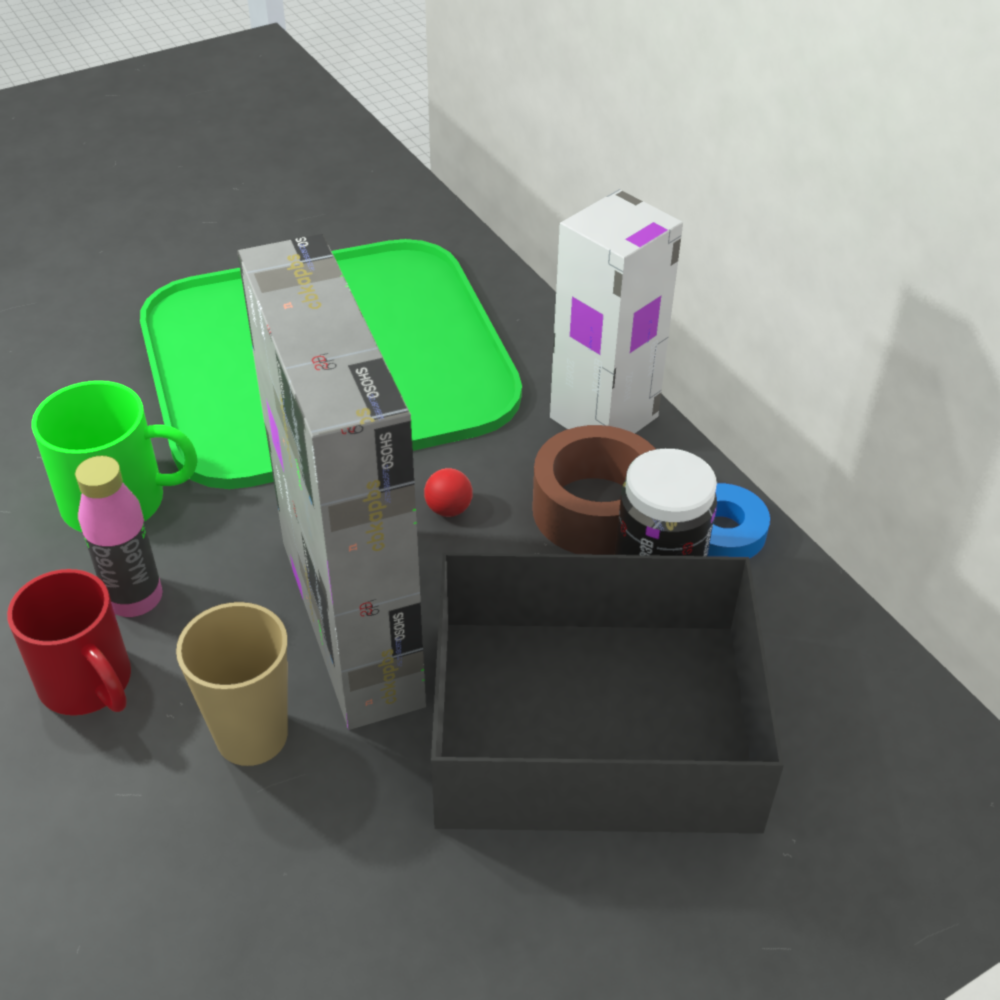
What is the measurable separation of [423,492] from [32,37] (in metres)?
2.550

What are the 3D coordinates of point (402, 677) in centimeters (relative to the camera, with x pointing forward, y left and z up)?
(91.2, 6.8, -12.4)

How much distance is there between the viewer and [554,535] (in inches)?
41.53

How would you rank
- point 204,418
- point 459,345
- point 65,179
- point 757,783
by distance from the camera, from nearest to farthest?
1. point 757,783
2. point 204,418
3. point 459,345
4. point 65,179

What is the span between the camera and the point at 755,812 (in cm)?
85.9

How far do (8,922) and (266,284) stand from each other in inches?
17.21

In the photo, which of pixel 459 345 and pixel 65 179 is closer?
pixel 459 345

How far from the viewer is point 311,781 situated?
90.2 cm

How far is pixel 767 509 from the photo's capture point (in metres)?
1.065

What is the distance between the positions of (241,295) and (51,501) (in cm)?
30.8

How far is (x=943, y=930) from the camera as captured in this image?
32.69 inches

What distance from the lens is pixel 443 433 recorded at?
44.70 inches

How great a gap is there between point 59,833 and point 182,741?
101 millimetres

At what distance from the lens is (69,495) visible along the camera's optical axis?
1.035m

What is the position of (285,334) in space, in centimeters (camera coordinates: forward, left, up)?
(79.3, 13.1, 10.1)

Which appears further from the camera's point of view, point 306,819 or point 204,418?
point 204,418

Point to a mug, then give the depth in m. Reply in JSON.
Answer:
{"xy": [79, 657], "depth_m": 0.898}

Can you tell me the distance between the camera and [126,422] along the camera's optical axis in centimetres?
108.1
